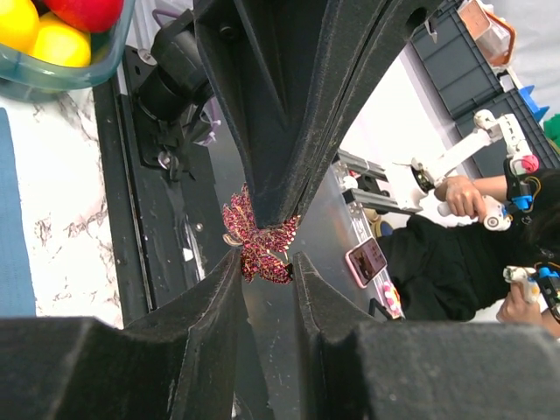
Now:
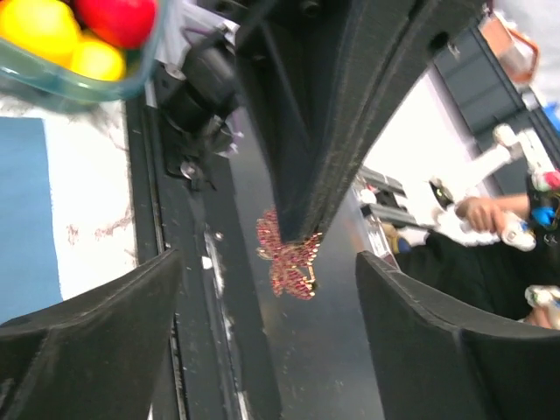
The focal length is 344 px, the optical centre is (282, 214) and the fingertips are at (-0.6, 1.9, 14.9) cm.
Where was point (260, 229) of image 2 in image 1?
[227, 214]
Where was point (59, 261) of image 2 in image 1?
[31, 258]
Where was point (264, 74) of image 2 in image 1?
[231, 48]
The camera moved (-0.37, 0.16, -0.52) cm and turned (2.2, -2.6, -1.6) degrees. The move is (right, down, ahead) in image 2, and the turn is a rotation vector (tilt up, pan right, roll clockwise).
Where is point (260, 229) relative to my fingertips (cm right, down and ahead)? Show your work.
Same point in image 1: (227, 214)
Lens distortion: too large to triangulate
Depth ≈ 14.6 cm
Right of the camera = (x − centre x) × depth ÷ focal length = (260 − 282) × 14.6 ÷ 344 = -0.9 cm
Down from the camera = (y − centre y) × depth ÷ focal length = (229 − 214) × 14.6 ÷ 344 = 0.6 cm
Offset = (right, down, depth) − fingertips = (-0.9, 0.6, 14.6) − (-0.6, 1.9, 14.9) = (-0.3, -1.3, -0.3) cm
Between the fingers? maybe
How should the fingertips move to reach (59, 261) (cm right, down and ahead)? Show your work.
Same point in image 1: (31, 258)
Lens distortion: small
Corrected for the turn = (31, 258) rotated by (-2.2, 2.6, 1.6) degrees = (52, 263)
Disparity in x = 52 − 59 = -7 px, too small to triangulate
Depth ≈ 31.3 cm
Right of the camera ≈ -20.5 cm
Down from the camera ≈ 4.3 cm
Offset = (right, down, depth) − fingertips = (-20.5, 4.3, 31.3) − (-0.6, 1.9, 14.9) = (-19.9, 2.4, 16.4) cm
Between the fingers? no
